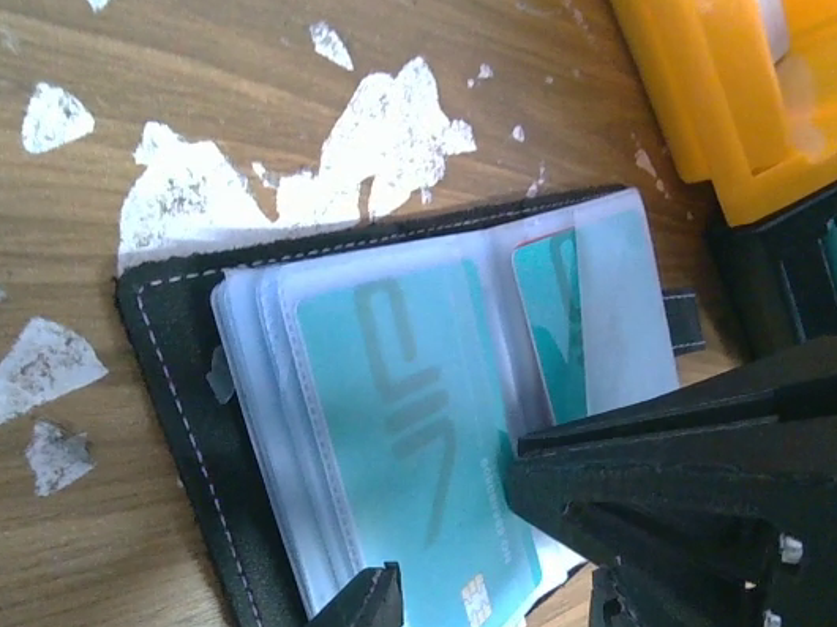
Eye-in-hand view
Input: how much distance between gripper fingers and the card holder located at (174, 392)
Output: Approximately 6.3 cm
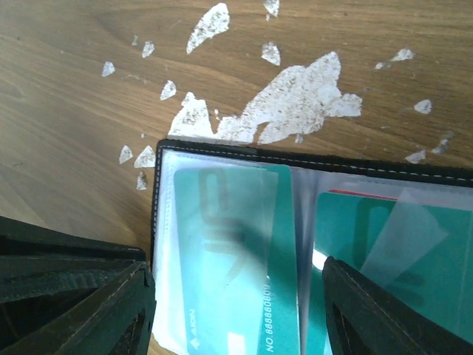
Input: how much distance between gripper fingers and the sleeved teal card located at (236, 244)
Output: Approximately 2.3 cm
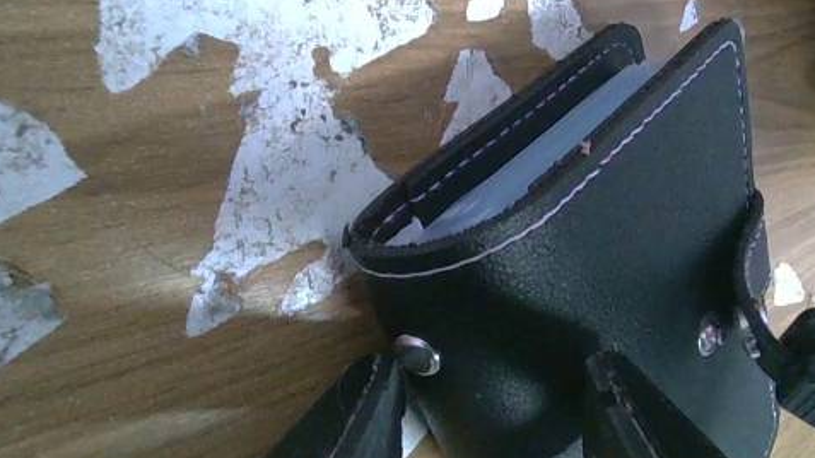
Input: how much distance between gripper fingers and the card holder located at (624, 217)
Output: Approximately 3.2 cm
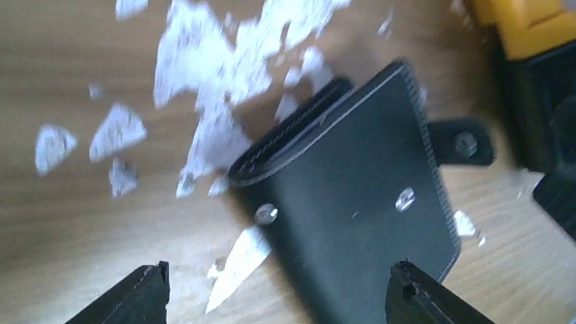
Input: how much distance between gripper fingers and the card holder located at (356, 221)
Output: Approximately 6.2 cm
